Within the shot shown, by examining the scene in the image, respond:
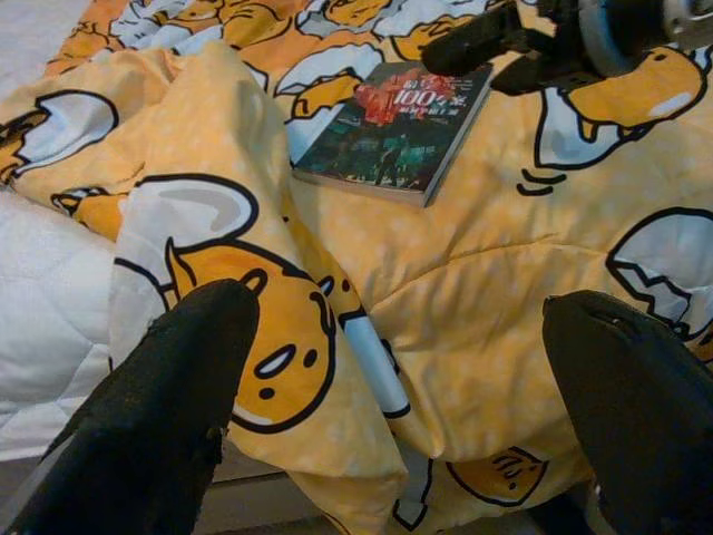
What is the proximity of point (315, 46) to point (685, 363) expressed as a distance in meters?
0.645

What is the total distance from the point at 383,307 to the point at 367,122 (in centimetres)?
21.3

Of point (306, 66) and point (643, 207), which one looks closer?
point (643, 207)

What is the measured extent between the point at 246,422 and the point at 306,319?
8.0 centimetres

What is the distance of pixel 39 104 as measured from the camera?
521 mm

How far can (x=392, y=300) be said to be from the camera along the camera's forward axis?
0.367 meters

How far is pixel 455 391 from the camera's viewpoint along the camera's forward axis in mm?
384

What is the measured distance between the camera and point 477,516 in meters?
0.570

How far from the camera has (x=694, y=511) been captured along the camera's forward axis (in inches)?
2.38

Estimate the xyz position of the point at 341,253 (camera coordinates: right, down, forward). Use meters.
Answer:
(-0.016, -0.011, 0.382)

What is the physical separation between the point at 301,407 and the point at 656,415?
0.836ft

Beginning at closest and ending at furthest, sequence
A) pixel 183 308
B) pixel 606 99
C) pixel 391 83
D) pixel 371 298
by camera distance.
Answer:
pixel 183 308, pixel 371 298, pixel 606 99, pixel 391 83

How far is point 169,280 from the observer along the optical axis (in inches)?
13.92

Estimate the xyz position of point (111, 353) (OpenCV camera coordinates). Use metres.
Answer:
(-0.214, 0.075, 0.388)

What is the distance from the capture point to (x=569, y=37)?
25.0cm

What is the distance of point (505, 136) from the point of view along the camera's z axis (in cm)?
42.2

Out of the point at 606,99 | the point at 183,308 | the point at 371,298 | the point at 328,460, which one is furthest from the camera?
the point at 606,99

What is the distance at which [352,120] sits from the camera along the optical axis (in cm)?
48.0

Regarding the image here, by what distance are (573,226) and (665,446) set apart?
342mm

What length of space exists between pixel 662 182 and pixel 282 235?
1.029ft

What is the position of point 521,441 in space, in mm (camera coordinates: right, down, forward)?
(144, 156, 401)

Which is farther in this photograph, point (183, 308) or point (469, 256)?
point (469, 256)

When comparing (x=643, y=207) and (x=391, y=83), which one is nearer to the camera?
(x=643, y=207)
